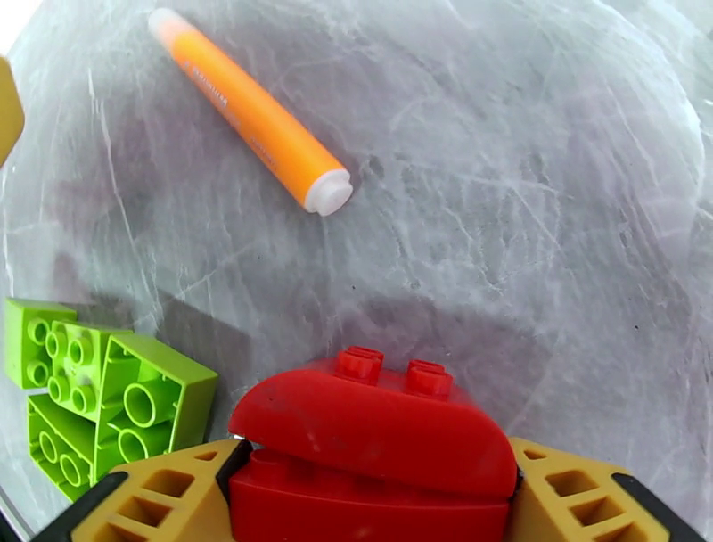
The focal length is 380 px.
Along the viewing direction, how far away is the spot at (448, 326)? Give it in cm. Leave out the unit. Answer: 10.1
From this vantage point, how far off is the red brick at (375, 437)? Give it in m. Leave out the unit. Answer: 0.064
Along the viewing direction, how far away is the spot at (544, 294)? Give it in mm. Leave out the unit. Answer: 99
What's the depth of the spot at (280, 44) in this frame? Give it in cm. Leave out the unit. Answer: 11.8
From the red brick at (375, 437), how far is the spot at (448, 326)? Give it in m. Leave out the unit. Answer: 0.045
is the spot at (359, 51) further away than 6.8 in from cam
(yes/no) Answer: no
